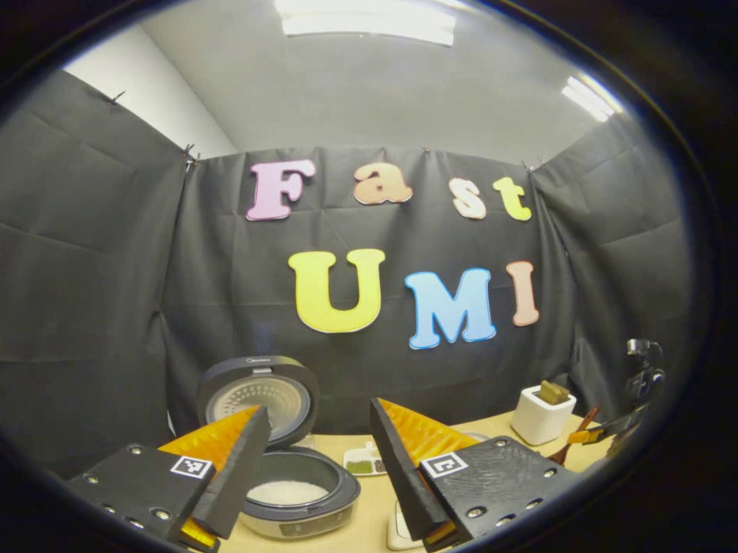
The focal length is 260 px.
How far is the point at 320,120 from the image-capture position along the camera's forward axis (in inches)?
88.77

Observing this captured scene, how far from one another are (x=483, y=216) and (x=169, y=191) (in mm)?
1547

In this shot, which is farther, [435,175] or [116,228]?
[435,175]

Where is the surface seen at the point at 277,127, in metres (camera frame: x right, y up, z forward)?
(-0.955, 2.000, 2.292)

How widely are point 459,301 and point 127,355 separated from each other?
4.321ft

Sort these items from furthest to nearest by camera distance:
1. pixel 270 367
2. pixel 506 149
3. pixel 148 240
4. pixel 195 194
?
pixel 506 149, pixel 195 194, pixel 148 240, pixel 270 367

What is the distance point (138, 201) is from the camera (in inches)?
26.56

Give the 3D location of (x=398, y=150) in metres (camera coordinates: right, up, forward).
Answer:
(0.188, 0.755, 1.173)

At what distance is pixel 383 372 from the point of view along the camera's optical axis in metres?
0.89

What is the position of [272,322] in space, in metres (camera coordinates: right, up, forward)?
(-0.360, -0.199, 0.877)

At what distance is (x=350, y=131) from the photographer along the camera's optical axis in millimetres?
2443

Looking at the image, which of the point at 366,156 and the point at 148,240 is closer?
the point at 148,240

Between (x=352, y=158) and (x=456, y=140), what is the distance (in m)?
2.06

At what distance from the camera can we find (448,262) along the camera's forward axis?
101.3 centimetres

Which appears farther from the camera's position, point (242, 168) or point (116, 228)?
point (242, 168)

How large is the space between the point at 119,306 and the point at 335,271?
0.87m

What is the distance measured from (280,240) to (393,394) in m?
0.85

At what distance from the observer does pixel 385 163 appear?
1.14 metres

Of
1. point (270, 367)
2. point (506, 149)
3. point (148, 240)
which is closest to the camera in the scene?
point (270, 367)

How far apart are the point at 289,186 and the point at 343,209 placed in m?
0.30

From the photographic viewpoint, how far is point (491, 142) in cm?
232.4

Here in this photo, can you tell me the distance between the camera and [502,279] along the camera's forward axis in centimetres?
103.3

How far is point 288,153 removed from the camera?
3.730 ft
